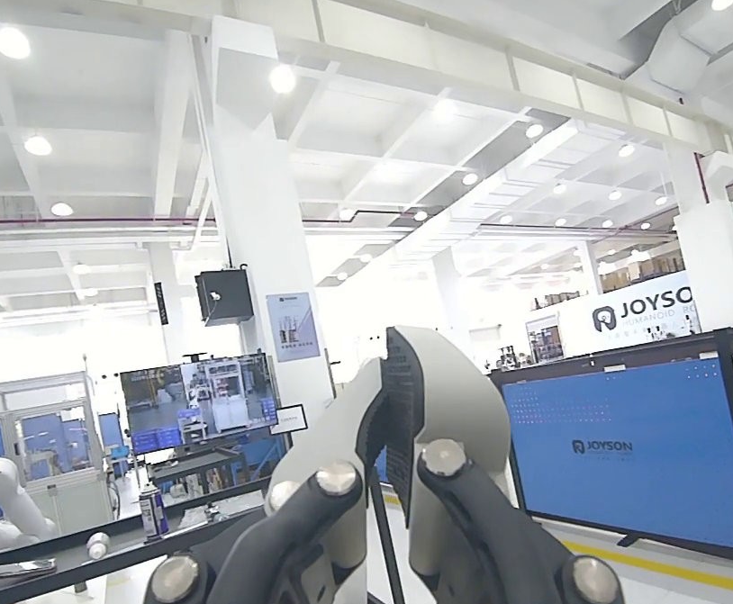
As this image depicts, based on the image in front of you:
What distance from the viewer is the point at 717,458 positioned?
6.071ft

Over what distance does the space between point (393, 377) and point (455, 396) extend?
0.063 ft

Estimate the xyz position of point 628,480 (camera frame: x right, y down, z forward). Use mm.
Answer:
(1469, 1022, 2255)

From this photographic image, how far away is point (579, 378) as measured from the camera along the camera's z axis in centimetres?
248.4

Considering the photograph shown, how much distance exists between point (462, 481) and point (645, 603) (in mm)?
2475

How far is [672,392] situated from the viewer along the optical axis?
2.017 metres

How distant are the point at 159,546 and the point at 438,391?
86.6cm

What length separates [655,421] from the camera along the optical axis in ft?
6.906

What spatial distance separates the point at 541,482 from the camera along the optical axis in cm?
280.4

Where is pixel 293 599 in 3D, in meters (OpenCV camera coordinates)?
(-0.012, 0.048, 0.068)

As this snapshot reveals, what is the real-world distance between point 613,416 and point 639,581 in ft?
2.714

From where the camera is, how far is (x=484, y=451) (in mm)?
91

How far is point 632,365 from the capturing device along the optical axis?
219.6cm

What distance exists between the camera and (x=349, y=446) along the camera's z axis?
0.299ft

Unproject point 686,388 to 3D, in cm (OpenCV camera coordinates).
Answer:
(155.9, 43.3, 195.7)

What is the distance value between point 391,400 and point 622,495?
9.323 ft

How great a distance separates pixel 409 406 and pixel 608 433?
274.2 cm

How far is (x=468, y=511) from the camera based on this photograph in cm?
7.3
